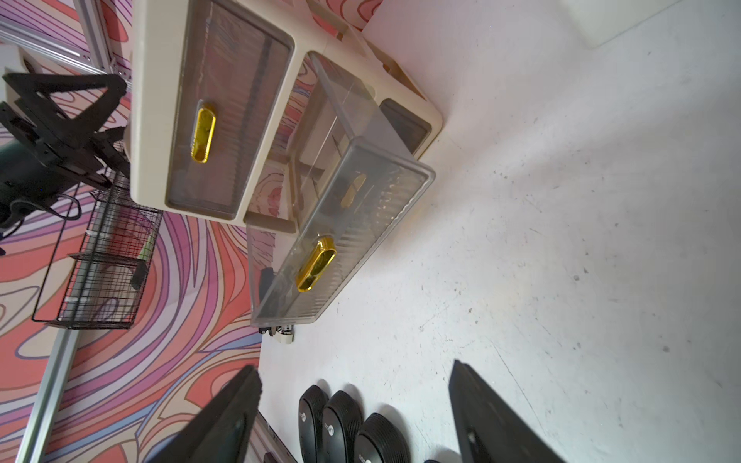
What's the remaining forward stroke to the gold handle at (322,254) (centimetres)? Answer in JSON.
Answer: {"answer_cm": 9.9}
Would the gripper have to move left or right to meet the gold handle at (322,254)? Answer in JSON.
Answer: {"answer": "left"}
